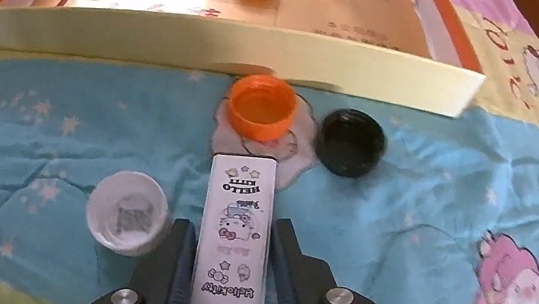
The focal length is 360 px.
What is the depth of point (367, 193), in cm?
14.1
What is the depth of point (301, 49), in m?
0.158
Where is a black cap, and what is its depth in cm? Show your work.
Position in the image: (350, 142)
Endpoints: (319, 125), (378, 162)
Apparent span = √((378 - 319)² + (162 - 125)²) = 70 px
Actual span ≈ 3.0 cm
Distance = focal length · actual span / apparent span = 360 · 3.0 / 70 = 15.4 cm
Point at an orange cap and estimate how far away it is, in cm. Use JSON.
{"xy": [262, 106], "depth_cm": 16.0}
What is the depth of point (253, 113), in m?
0.159
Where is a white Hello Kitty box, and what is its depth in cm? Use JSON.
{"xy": [233, 255], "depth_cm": 11.4}
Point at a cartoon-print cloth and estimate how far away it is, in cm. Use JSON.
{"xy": [13, 118], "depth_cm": 15.6}
